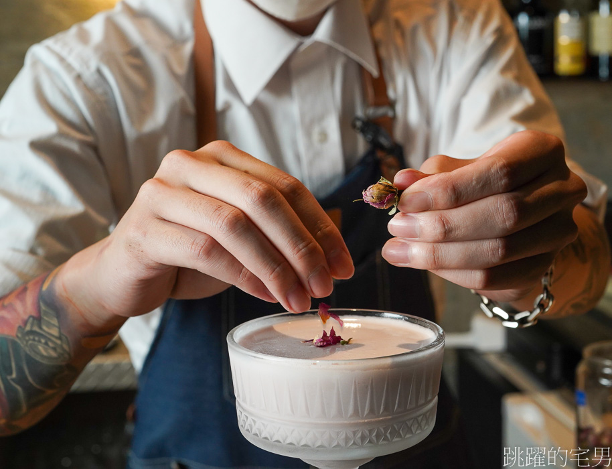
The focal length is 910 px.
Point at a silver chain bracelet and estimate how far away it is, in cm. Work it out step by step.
Pixel: (523, 315)
Opposite edges: (489, 317), (552, 295)
Apparent span = √((552 − 489)² + (317 − 295)²) = 67 px
True span ≈ 3.8 cm
Depth = focal length × true span ÷ apparent span = 910 × 3.8 ÷ 67 = 51.6 cm
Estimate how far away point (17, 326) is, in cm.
57.1
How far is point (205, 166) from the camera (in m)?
0.45
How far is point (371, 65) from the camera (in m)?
0.73
